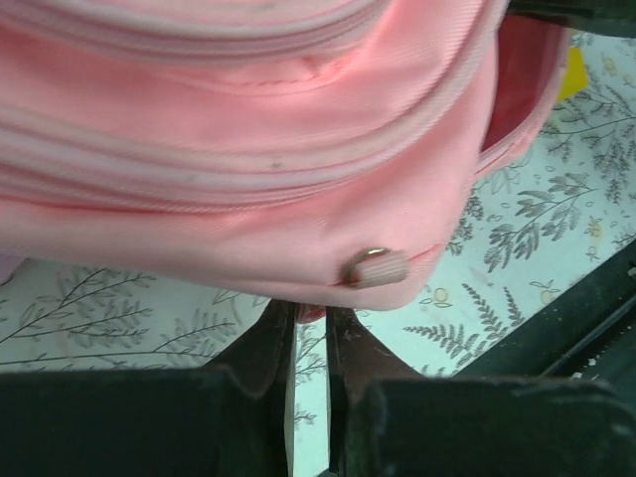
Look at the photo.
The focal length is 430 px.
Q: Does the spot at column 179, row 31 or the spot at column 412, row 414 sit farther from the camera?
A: That's the spot at column 179, row 31.
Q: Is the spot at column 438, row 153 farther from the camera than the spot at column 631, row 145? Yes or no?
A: No.
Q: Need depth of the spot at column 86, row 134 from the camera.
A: 8 cm from the camera.
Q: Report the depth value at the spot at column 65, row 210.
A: The spot at column 65, row 210 sits about 8 cm away.
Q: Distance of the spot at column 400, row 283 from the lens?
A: Depth: 10 cm.
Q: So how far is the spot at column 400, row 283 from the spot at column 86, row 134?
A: Just about 7 cm.
